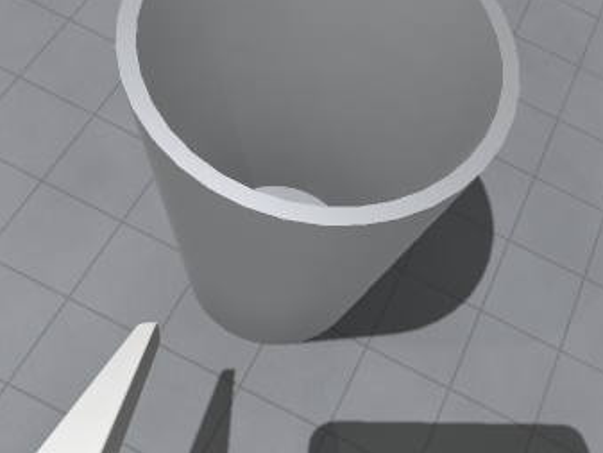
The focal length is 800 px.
<question>Is the point at (299, 97) less than 10 cm out from the lens? True or false?</question>
<answer>false</answer>
<question>How long would a straight line from the point at (92, 56) to the cup @ (308, 99) be? Report lengths in centimeters.</question>
<answer>approx. 8.0 cm</answer>
<question>What is the true 3D distance from the point at (24, 353) to the point at (458, 337)? Report lengths in centimeters.</question>
<answer>approx. 10.9 cm</answer>
<question>camera to the cup @ (308, 99) distance pls
Report lengths in centimeters.</question>
<answer>approx. 18.8 cm</answer>
<question>Not the pixel distance, the real one: how far is the point at (172, 421) from the point at (428, 328)? Report lengths in centimeters.</question>
<answer>approx. 6.9 cm</answer>
<question>Need to know if the point at (92, 56) is further from the camera than the point at (24, 353). True or false?</question>
<answer>true</answer>
<question>Can you tell how far the point at (507, 187) is from the camera? Report lengths in centimeters.</question>
<answer>approx. 23.4 cm</answer>
<question>How far into the scene is the point at (428, 328), counting from the camera? Report lengths in centimeters.</question>
<answer>approx. 21.2 cm</answer>
